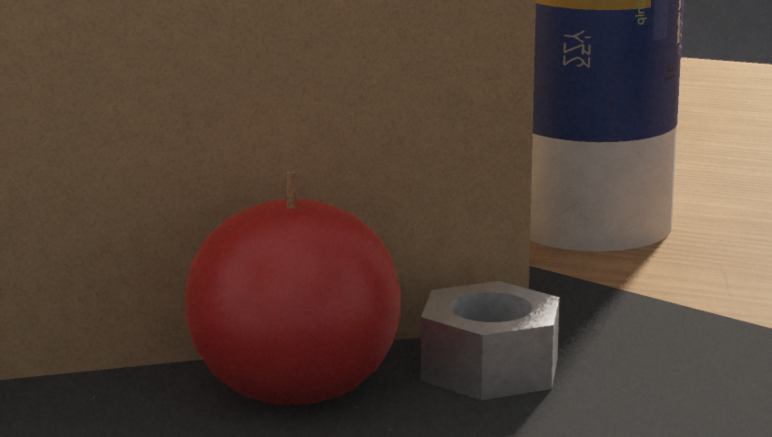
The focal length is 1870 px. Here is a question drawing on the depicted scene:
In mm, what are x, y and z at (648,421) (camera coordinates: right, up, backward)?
(73, -57, -522)

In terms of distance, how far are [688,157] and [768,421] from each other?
26.0 centimetres

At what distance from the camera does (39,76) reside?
0.526m

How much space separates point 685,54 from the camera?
1987mm

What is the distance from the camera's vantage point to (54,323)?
1.803 ft

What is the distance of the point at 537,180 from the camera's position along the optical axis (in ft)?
2.166

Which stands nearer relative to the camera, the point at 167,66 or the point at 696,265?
the point at 167,66

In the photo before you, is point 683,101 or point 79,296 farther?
point 683,101

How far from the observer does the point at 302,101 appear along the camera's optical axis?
54.8 centimetres

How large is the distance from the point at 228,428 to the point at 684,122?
1.185 ft

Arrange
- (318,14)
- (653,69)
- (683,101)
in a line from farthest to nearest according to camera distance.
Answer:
(683,101) → (653,69) → (318,14)

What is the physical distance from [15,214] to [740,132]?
14.71 inches

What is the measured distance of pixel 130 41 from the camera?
529 mm

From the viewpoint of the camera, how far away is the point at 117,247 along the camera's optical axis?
547mm

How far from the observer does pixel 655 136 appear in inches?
25.71

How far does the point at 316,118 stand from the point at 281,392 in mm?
86

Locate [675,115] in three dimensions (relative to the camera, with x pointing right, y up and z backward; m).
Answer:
(0.103, 0.037, -0.663)
